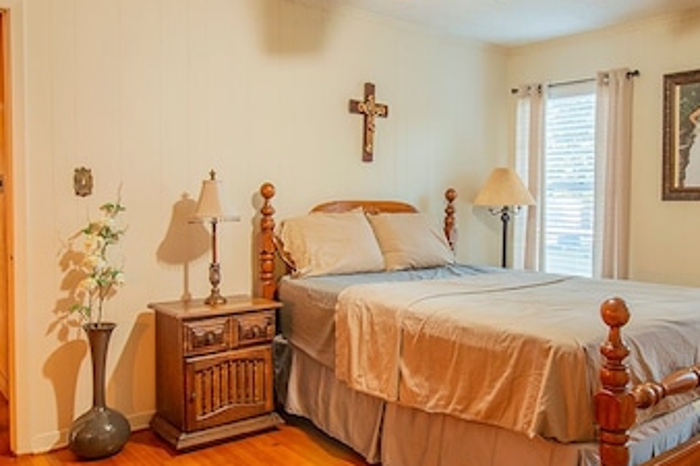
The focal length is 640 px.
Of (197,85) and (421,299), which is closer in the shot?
(421,299)

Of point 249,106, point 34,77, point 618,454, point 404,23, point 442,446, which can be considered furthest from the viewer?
point 404,23

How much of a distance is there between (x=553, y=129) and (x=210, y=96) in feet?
8.76

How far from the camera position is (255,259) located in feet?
13.0

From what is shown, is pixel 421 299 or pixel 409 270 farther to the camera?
pixel 409 270

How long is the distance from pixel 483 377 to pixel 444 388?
223mm

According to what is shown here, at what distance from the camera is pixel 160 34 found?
11.6 feet

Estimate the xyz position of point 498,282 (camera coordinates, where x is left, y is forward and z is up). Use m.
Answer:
(-0.82, 3.46, -0.27)

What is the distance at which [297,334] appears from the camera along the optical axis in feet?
11.8

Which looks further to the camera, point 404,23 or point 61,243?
point 404,23

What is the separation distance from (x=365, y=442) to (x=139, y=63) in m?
2.29

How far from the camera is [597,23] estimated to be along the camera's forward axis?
4.41 meters

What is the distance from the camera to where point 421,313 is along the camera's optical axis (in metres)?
2.74

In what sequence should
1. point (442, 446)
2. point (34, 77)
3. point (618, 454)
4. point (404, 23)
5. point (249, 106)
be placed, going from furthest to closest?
1. point (404, 23)
2. point (249, 106)
3. point (34, 77)
4. point (442, 446)
5. point (618, 454)

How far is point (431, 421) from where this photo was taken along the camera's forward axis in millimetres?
2742

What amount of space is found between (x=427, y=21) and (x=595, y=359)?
3.07m

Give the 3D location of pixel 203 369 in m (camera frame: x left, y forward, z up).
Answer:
(0.73, 3.27, -0.69)

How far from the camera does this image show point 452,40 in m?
4.89

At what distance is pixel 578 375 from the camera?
2.13 meters

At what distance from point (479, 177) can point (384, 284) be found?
2195mm

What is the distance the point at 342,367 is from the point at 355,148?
1752mm

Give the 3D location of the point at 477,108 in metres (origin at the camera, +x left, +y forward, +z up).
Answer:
(-1.04, 5.08, 1.00)

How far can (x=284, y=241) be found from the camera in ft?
12.7
